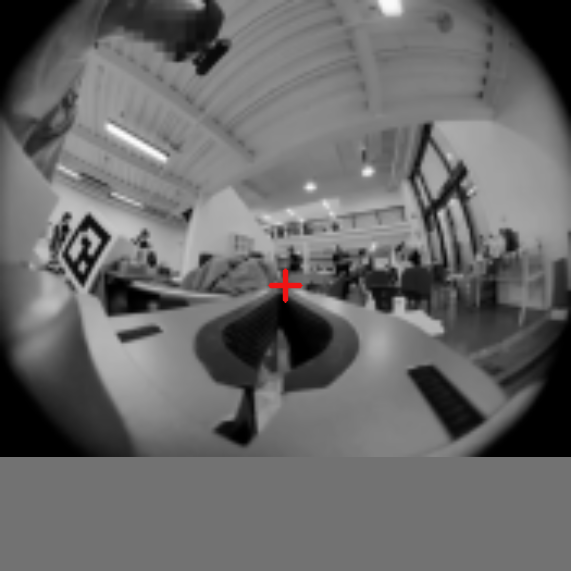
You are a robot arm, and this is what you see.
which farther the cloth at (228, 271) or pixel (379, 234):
pixel (379, 234)
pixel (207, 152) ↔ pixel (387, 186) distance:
7.37 m
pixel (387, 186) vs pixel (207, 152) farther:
pixel (387, 186)
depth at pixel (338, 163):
4.88 m
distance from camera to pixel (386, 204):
5.43 m
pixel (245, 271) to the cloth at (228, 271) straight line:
0.02 m
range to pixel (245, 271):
0.14 m
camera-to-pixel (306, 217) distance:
7.38 m
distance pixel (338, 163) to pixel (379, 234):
3.54 m
